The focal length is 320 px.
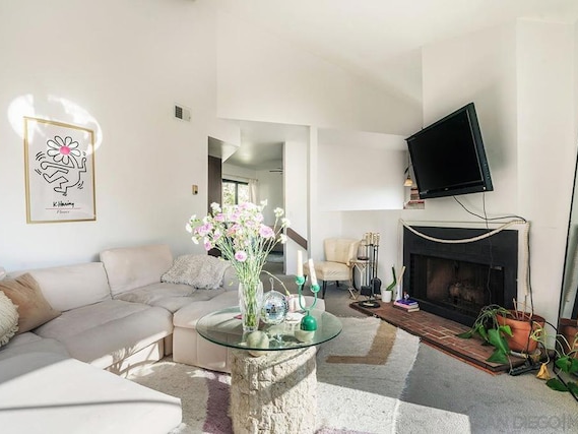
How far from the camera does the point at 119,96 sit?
127 inches

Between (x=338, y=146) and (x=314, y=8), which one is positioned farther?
(x=338, y=146)

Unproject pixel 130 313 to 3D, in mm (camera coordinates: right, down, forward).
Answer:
(-1179, 717, 2351)

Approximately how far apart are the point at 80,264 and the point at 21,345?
1027 millimetres

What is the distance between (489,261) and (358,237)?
7.01 ft

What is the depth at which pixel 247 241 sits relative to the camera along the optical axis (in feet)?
5.58

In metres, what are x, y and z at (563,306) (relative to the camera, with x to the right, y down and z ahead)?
(2.09, 0.68, 2.51)

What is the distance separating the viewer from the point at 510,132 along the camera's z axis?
2.84 meters

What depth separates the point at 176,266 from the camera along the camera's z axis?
129 inches

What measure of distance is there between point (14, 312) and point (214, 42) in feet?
13.1

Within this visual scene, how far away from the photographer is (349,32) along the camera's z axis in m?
3.91

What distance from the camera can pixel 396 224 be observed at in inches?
162

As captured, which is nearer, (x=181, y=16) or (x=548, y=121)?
(x=548, y=121)

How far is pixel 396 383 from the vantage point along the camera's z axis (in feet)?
7.23

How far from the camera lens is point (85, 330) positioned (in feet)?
6.61

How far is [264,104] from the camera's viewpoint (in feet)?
15.3

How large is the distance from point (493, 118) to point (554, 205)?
0.91 metres

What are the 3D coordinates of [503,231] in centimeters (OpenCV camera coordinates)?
(188, 12, 287)

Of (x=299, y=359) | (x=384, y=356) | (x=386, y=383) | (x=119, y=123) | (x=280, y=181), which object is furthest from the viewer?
(x=280, y=181)

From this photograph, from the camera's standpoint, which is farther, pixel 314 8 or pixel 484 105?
pixel 314 8

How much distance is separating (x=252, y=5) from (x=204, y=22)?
706 millimetres

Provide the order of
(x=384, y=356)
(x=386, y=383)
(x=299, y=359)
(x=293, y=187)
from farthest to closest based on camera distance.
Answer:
1. (x=293, y=187)
2. (x=384, y=356)
3. (x=386, y=383)
4. (x=299, y=359)

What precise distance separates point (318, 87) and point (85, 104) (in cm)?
324
